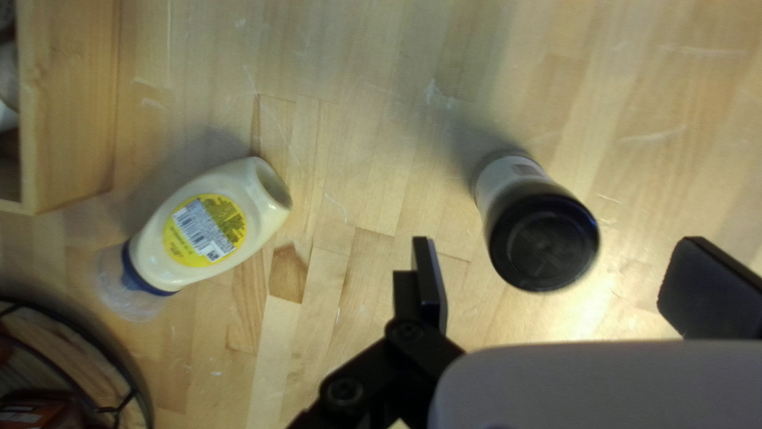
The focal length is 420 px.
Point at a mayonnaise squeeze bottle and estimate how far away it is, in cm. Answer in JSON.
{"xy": [210, 227], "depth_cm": 26.5}
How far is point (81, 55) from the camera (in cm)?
24.9
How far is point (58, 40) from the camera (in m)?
0.232
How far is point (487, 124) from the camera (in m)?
0.263
